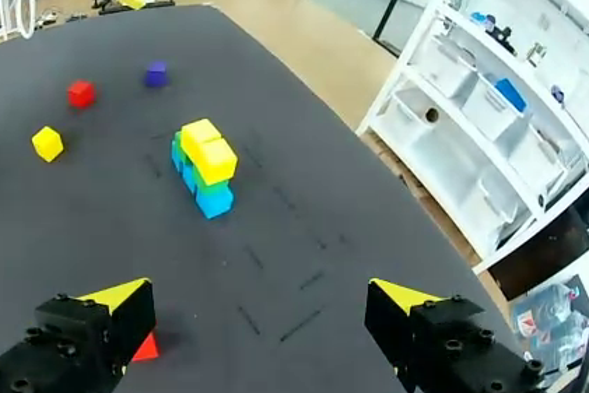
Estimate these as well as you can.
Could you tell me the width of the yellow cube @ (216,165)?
4.1 cm

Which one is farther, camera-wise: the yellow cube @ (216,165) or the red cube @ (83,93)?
the red cube

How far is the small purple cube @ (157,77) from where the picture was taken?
44.9 cm

